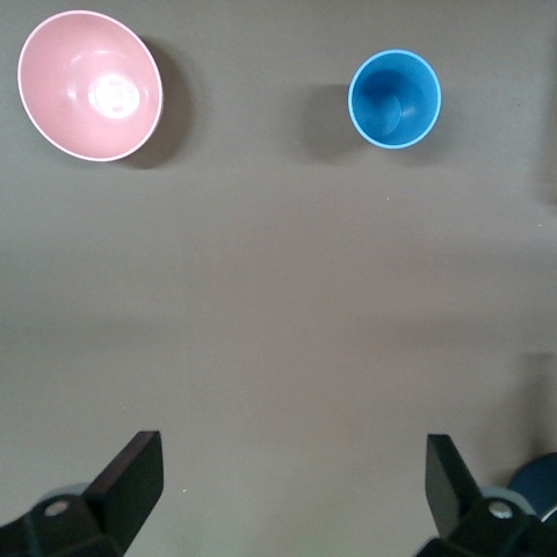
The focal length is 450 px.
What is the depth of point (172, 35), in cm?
47.2
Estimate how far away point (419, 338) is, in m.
0.573
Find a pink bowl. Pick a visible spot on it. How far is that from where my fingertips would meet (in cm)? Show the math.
Where the fingertips would meet: pixel (299, 443), depth ≈ 16.4 cm
Pink bowl: pixel (89, 80), depth ≈ 46.5 cm
Forward = object depth - fingertip depth = 46.5 - 16.4 = 30.1 cm
Right of the fingertips ≈ -23.9 cm
Down from the fingertips ≈ -26.9 cm
Distance = √(forward² + right² + down²) = √(30.1² + (-23.9)² + (-26.9)²) = 46.9 cm
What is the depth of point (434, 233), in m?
0.540
